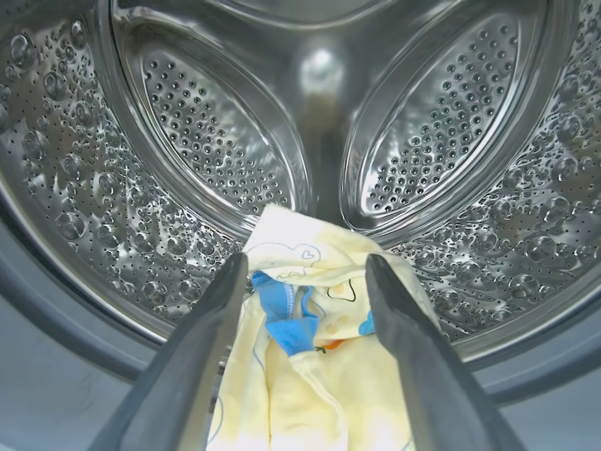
### i need the depth for the clothes seen at (307,376)
Use inches. Round it.
6 inches.

### Checking: how far is the spot at pixel (530,76) from my camera right now? Use inches. Round it.
12 inches.

### Which of the two, the spot at pixel (240,87) or the spot at pixel (504,370), is further from the camera?
The spot at pixel (240,87).

### What depth does the camera see the spot at pixel (541,34) at? Use inches. Round it.
12 inches.

### How far apart, point to point, are the spot at pixel (286,325) and the spot at pixel (20,430)? Use inches. Round it.
5 inches.

